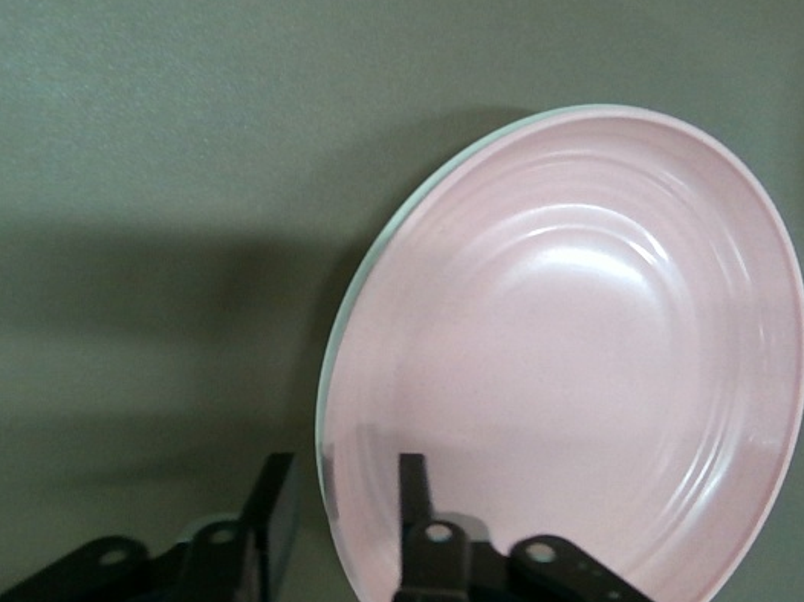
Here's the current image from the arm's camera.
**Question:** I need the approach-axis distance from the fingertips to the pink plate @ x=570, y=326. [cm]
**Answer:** 5.6 centimetres.

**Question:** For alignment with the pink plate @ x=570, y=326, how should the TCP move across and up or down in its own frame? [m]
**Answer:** Right by 0.079 metres / up by 0.035 metres.

